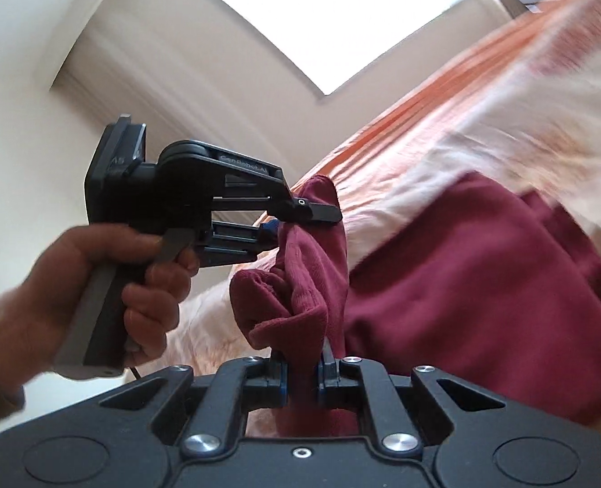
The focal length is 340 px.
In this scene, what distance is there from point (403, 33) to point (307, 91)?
818mm

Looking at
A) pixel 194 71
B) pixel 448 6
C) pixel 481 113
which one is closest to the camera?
pixel 481 113

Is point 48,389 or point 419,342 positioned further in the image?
point 48,389

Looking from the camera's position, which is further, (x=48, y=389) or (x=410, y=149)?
(x=48, y=389)

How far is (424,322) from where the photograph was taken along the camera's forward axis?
205 mm

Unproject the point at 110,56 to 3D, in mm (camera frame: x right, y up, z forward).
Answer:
(-1522, 1547, 2100)

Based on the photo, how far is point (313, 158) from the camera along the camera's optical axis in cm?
244.1

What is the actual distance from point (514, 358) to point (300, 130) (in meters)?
2.404

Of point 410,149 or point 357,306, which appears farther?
point 410,149

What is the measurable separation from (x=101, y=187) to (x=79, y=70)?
301.1 cm

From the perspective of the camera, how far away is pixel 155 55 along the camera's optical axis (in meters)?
2.121

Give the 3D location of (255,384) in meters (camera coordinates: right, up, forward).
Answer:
(-0.013, -0.040, 0.090)

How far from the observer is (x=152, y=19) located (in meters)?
2.013

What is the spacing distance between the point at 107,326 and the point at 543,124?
0.409 meters

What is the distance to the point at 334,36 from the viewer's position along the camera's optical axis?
213.6 centimetres

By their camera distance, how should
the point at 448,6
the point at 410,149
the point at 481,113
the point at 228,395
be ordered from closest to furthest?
the point at 228,395, the point at 481,113, the point at 410,149, the point at 448,6

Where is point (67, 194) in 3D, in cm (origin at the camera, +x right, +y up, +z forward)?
(-143.7, 33.3, 170.8)

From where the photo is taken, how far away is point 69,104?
2.124 m

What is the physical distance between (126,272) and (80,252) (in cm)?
3.3

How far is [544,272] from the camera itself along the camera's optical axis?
154 mm

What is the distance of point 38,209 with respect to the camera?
148.1 centimetres

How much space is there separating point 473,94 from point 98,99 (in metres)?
2.723

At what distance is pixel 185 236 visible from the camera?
0.213m
